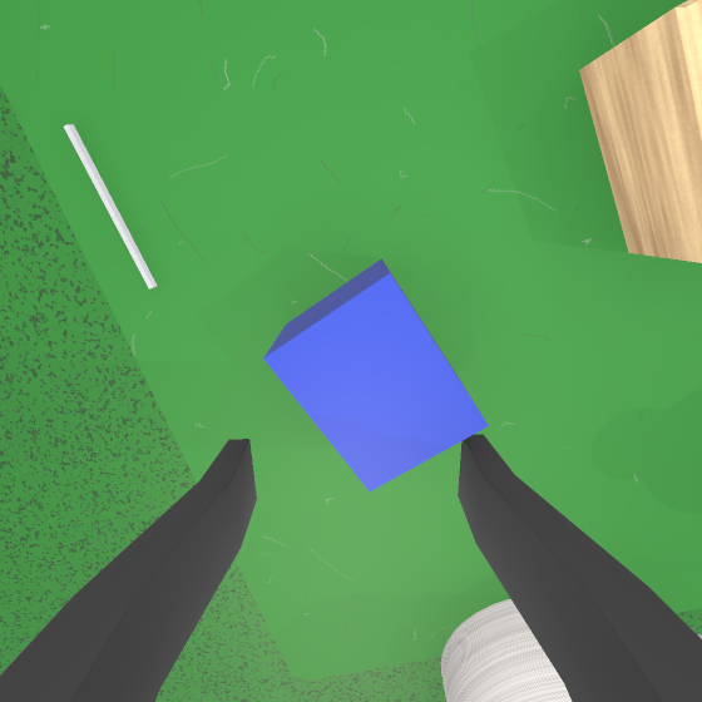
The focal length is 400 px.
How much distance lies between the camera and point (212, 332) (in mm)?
147

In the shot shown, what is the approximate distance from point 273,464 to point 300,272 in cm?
7.9

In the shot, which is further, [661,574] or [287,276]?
[661,574]

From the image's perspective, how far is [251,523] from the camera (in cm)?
17.4

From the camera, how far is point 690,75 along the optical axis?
0.086 m

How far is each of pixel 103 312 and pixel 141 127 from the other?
0.065 meters

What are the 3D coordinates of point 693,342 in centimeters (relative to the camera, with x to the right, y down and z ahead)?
(12.4, -0.3, 14.5)

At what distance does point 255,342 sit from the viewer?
0.148m

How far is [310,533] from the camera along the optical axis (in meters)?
0.176

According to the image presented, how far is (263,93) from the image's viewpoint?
12.2 cm

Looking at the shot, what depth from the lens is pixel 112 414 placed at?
15.9cm

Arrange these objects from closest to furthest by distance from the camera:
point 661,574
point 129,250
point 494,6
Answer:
point 494,6 < point 129,250 < point 661,574

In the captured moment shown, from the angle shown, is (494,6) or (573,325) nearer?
(494,6)

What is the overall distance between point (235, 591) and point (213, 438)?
8.3cm

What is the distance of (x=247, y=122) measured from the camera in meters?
0.124

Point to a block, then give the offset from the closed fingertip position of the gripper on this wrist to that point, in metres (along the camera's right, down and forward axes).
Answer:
(374, 379), offset (0.005, -0.031, -0.020)

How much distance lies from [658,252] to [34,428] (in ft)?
0.762

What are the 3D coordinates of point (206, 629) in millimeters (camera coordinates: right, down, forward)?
(-71, 137, 197)
